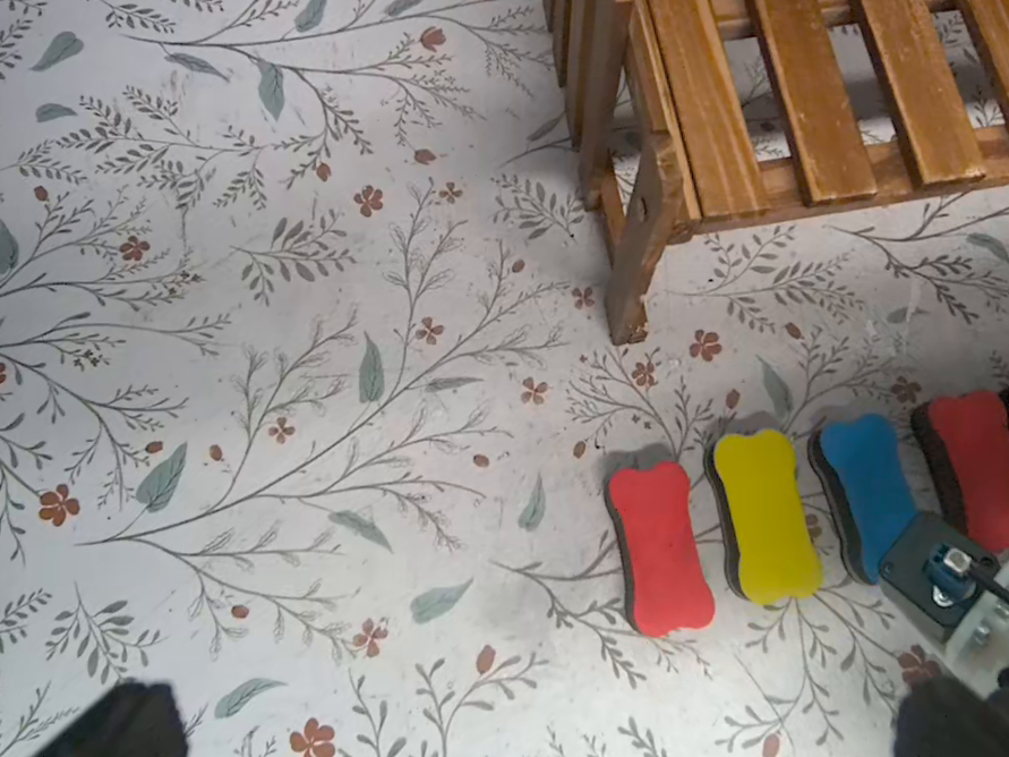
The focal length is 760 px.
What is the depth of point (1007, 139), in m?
0.28
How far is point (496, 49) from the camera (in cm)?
45.5
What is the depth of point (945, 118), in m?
0.27
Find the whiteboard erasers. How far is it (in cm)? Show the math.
Location: (764, 516)
Endpoints: (722, 525), (805, 510)
Apparent size = √((805 - 722)² + (525 - 510)²) = 84 px
True size ≈ 3.9 cm
Distance from the camera = focal length · true size / apparent size = 760 · 3.9 / 84 = 35.3 cm
